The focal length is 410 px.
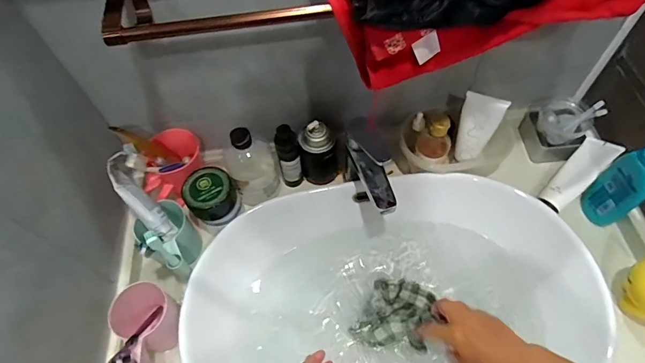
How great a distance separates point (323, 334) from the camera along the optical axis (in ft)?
2.089

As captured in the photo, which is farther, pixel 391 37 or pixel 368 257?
pixel 368 257

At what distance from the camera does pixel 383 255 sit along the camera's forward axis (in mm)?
704

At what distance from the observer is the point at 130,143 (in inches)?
22.75

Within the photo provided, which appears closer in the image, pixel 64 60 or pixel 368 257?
pixel 64 60

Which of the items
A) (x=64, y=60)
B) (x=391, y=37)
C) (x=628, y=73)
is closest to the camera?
(x=391, y=37)

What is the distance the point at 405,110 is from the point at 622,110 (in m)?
0.336

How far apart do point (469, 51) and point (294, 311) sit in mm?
455

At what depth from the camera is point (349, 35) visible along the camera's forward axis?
412 mm

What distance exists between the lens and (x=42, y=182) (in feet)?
1.608

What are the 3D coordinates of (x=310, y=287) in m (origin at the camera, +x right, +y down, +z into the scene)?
(-0.020, 0.177, 0.674)

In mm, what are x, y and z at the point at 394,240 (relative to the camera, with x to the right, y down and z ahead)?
(125, 103, 708)

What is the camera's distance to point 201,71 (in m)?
0.575

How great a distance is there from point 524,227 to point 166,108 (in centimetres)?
58.5

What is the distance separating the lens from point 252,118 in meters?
0.639

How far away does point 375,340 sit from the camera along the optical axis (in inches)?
23.81

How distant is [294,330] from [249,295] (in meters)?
0.090

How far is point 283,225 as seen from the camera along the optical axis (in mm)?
695

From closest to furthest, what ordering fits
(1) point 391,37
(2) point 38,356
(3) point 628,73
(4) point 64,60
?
(1) point 391,37 → (2) point 38,356 → (4) point 64,60 → (3) point 628,73

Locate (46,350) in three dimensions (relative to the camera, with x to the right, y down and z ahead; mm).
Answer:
(-316, 194, 465)

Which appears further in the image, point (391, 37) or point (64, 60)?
point (64, 60)

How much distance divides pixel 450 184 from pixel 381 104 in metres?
0.183

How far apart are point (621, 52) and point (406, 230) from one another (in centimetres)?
43.3
